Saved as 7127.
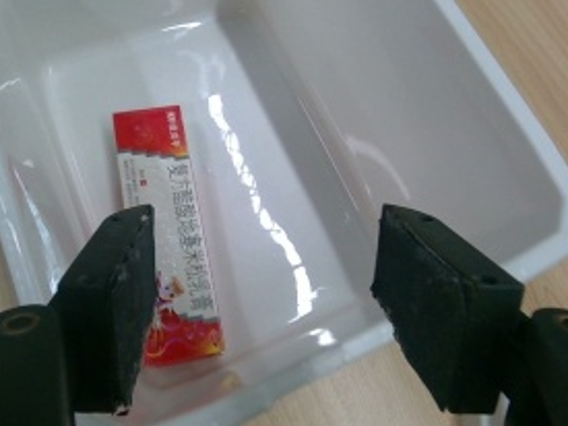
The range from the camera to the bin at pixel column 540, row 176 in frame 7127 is 6.6 in.
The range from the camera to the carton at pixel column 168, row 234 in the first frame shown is 9.0 in.
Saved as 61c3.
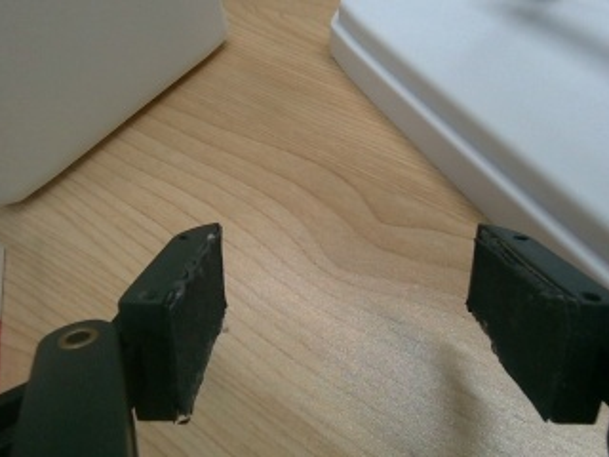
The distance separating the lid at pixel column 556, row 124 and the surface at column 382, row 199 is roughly 2.5 in.
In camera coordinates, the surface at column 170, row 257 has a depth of 3.3 in.
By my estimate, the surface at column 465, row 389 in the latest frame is 4.6 in from the camera.
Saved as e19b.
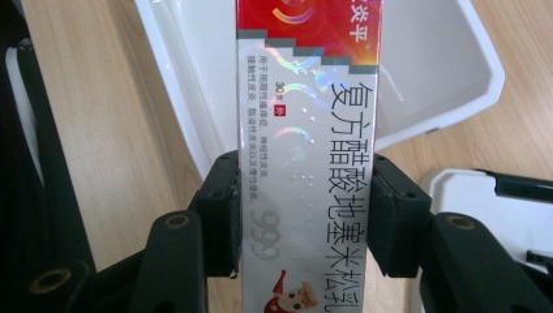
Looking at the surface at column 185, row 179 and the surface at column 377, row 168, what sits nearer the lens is the surface at column 377, row 168.
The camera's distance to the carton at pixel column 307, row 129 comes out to 3.1 in.
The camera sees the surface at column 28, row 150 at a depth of 12.3 in.
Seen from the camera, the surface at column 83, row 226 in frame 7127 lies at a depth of 9.8 in.
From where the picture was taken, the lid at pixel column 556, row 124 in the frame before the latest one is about 5.3 in away.
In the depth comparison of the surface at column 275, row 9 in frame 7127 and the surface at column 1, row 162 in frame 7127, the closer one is the surface at column 1, row 162 in frame 7127.
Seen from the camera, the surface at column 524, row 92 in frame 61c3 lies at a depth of 5.7 in.
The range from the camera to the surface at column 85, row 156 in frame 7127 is 10.4 in.
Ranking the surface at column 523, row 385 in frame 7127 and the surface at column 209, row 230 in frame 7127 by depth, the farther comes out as the surface at column 209, row 230 in frame 7127.
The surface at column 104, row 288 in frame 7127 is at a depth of 2.7 in.
